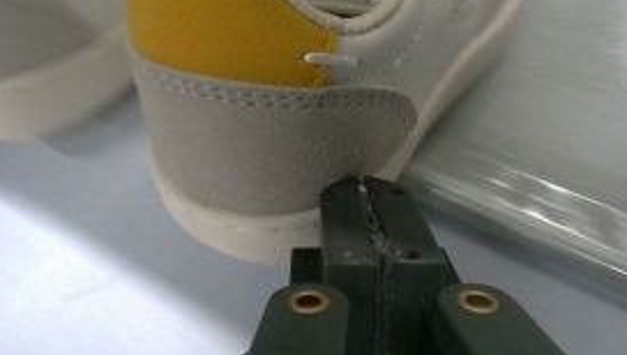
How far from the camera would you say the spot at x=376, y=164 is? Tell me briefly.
In camera coordinates, the spot at x=376, y=164 has a depth of 113 mm.
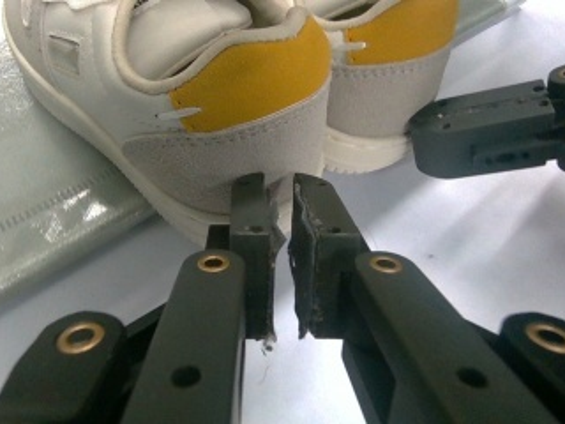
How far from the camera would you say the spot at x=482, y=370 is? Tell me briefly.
In camera coordinates, the spot at x=482, y=370 has a depth of 52 mm.
